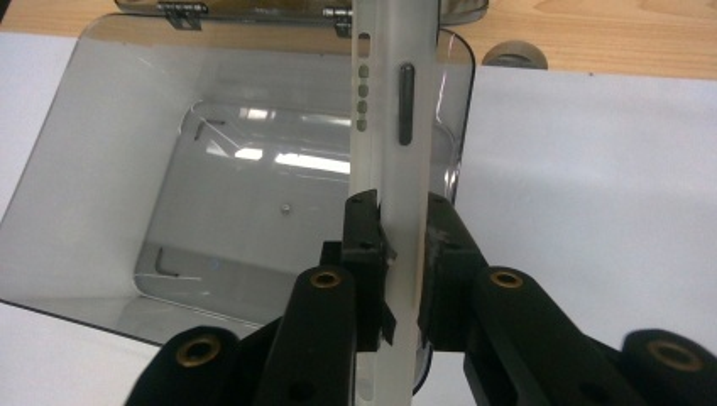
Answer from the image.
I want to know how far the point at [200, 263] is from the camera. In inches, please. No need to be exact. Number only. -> 11
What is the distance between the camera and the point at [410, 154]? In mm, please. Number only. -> 77
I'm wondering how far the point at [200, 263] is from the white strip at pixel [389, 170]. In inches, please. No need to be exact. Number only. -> 9
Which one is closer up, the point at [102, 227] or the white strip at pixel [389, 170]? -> white strip at pixel [389, 170]
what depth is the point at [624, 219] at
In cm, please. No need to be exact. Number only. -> 23
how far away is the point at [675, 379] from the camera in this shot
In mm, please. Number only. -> 52
